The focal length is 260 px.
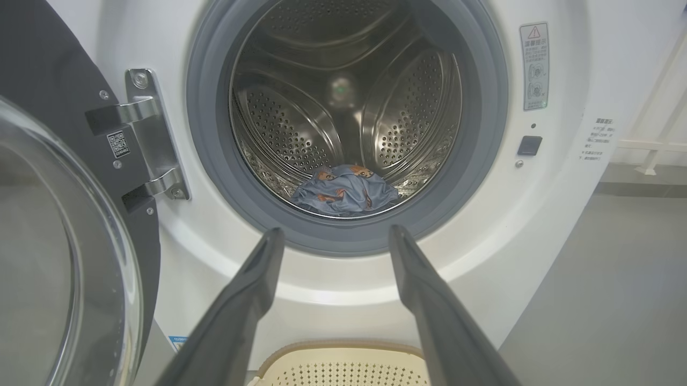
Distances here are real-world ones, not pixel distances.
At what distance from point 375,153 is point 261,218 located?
16.48 inches

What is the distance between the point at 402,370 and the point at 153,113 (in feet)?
1.637

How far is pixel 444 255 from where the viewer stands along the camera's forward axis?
371mm

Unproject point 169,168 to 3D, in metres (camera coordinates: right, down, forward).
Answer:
(-0.188, -0.020, 0.287)

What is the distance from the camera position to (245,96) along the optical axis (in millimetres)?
615

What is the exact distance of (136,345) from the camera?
0.163 meters

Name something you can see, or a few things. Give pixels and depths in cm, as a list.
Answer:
- steel drum [343, 136]: 66.3 cm

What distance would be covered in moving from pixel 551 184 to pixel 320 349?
39.8 cm

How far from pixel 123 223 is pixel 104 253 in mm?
37

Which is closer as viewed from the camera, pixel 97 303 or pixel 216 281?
pixel 97 303

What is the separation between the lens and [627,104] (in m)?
0.255

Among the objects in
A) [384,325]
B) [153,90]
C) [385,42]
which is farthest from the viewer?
[385,42]

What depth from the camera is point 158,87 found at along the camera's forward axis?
0.250 meters

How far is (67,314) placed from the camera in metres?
0.191

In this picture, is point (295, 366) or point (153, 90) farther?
point (295, 366)

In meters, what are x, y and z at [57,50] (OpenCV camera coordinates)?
(-0.190, -0.091, 0.164)

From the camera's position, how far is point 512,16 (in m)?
0.233

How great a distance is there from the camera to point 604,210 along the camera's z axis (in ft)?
3.376
